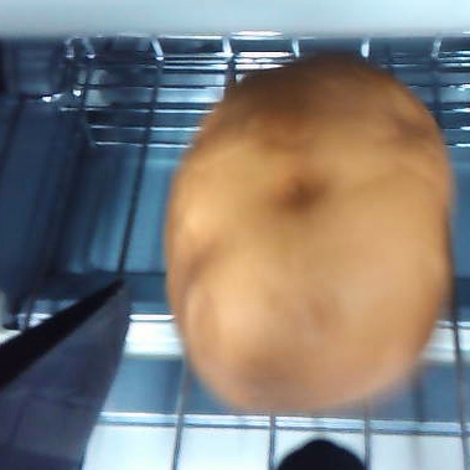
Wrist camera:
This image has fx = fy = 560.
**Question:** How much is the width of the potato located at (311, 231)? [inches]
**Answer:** 2.4 inches

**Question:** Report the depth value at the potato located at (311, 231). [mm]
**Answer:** 104 millimetres

